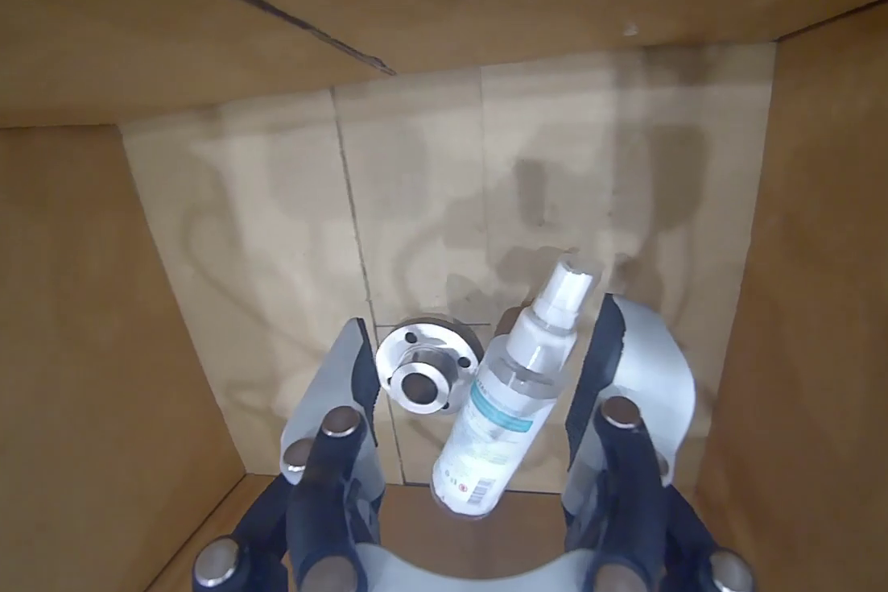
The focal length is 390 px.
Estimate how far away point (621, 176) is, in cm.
17.0
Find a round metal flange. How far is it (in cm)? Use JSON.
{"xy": [426, 372], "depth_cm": 19.7}
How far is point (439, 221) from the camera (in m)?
0.189
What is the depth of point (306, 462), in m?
0.085
